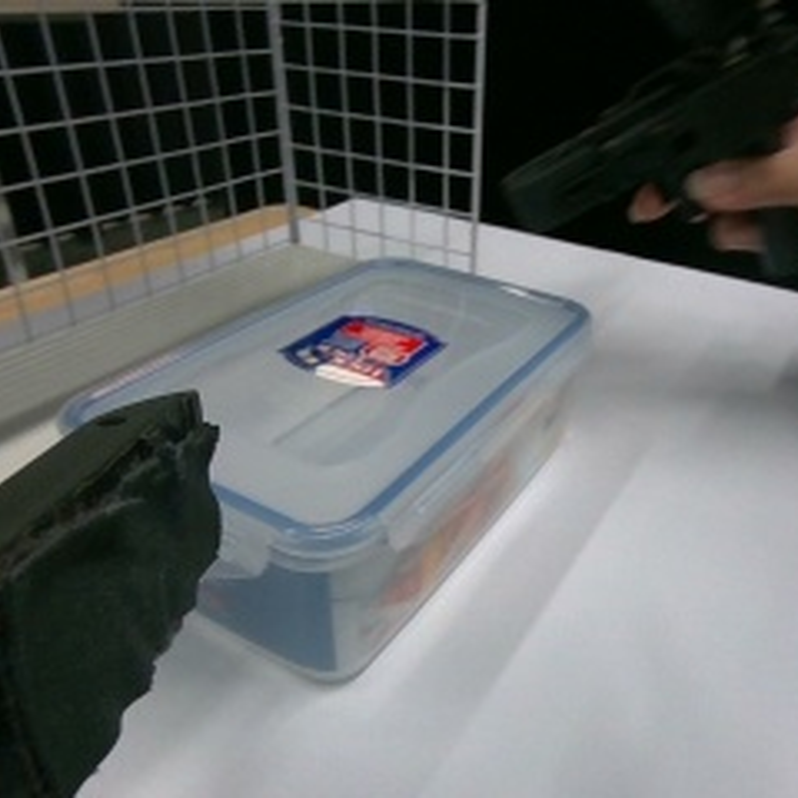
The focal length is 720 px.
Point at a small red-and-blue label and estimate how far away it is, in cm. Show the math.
Pixel: (360, 350)
Edge pixels: (299, 340), (424, 361)
Apparent span = √((424 - 299)² + (361 - 340)²) = 127 px
True span ≈ 5.1 cm
Depth = focal length × true span / apparent span = 720 × 5.1 / 127 = 28.9 cm
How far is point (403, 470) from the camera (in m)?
0.22
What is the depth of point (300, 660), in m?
0.23
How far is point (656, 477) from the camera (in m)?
0.34
